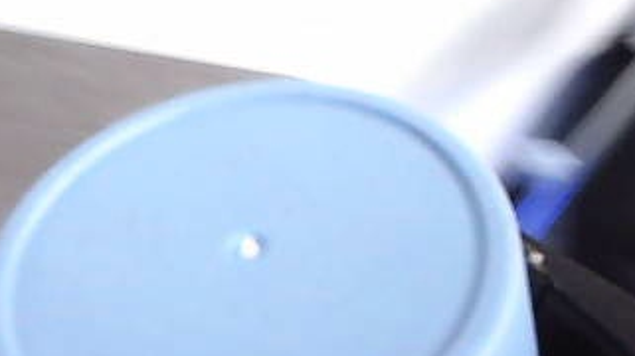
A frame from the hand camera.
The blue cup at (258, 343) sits 2.0 in from the gripper's fingertips.
